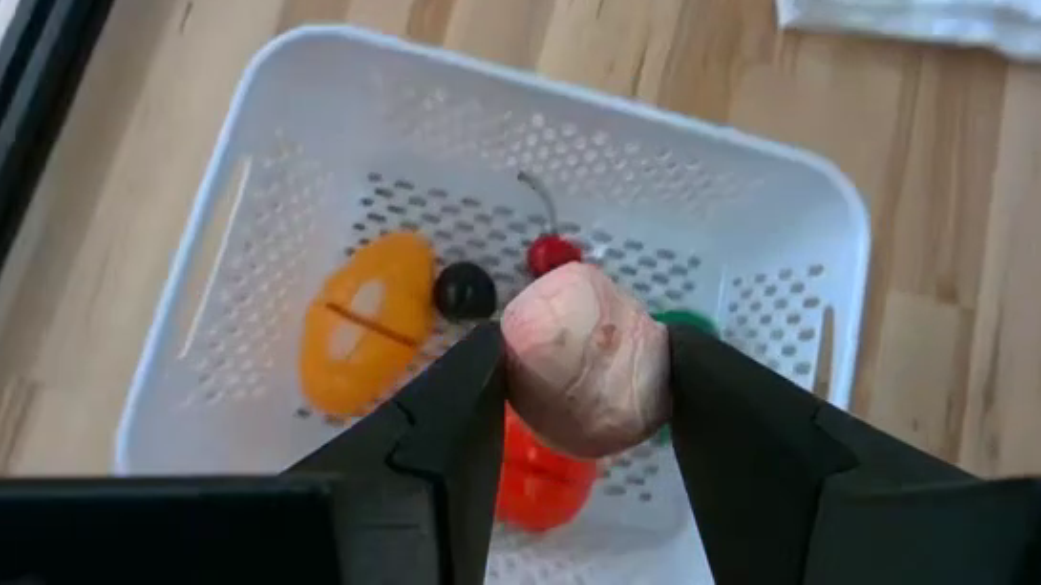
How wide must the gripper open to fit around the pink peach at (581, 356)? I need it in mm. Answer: Approx. 27 millimeters.
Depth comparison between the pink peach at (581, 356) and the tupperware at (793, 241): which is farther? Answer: The tupperware.
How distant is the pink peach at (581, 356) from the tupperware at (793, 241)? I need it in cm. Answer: Approx. 14.6 centimeters.
